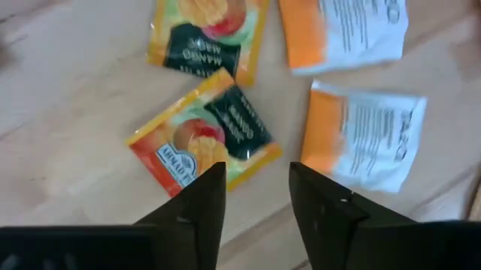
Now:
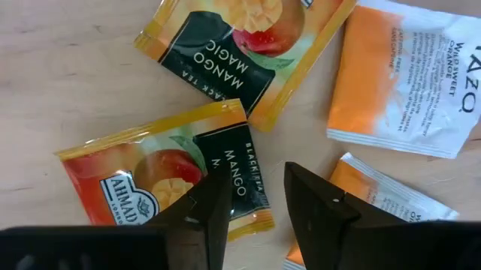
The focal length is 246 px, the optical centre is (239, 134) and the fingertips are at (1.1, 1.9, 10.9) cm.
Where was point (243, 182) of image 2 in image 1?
[249, 128]
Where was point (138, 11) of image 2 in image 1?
[139, 40]
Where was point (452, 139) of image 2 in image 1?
[389, 45]
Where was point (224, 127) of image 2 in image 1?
[220, 92]
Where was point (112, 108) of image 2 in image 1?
[146, 104]
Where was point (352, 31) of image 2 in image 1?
out of view
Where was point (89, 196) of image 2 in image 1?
[151, 164]
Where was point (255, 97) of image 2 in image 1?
[233, 66]
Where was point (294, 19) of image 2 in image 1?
[238, 3]
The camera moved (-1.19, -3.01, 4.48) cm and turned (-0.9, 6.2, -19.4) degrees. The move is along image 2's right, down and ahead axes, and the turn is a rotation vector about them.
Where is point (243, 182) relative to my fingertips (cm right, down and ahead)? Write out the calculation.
Same point in image 1: (249, 128)
Lens distortion: small
Corrected for the turn = (249, 128) rotated by (0.9, -6.2, 19.4) degrees = (225, 123)
Disparity in y = 123 − 182 = -59 px
Pixels from centre = 123 − 134 = -11 px
Depth = (focal length × move down − pixels from centre × move ahead) / disparity = (246 × (-3.01) − (-11) × 4.48) / (-59) = (-740.46 − (-49.28)) / (-59) = -691.18 / (-59) = 11.7 cm
Right of the camera = (x − centre x) × depth / focal length = (243 − 239) × 11.7 / 246 = 0.2 cm
Down from the camera = (y − centre y) × depth / focal length = (182 − 134) × 11.7 / 246 = 2.3 cm
From the fingertips = (right, down, depth) − fingertips = (0.2, 2.3, 11.7) − (1.1, 1.9, 10.9) = (-0.9, 0.4, 0.8) cm
Between the fingers? maybe
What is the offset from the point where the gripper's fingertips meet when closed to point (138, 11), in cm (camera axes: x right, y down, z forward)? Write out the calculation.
Same point in image 1: (139, 40)
Lens distortion: small
Corrected for the turn = (139, 40) rotated by (0.9, -6.2, 19.4) degrees = (147, -3)
Disparity in y = -3 − 11 = -14 px
Pixels from centre = -3 − 134 = -137 px
Depth = (focal length × move down − pixels from centre × move ahead) / disparity = (246 × (-3.01) − (-137) × 4.48) / (-14) = (-740.46 − (-613.76)) / (-14) = -126.7 / (-14) = 9.1 cm
Right of the camera = (x − centre x) × depth / focal length = (138 − 239) × 9.1 / 246 = -3.7 cm
Down from the camera = (y − centre y) × depth / focal length = (11 − 134) × 9.1 / 246 = -4.5 cm
From the fingertips = (right, down, depth) − fingertips = (-3.7, -4.5, 9.1) − (1.1, 1.9, 10.9) = (-4.8, -6.4, -1.8) cm
Between the fingers? no
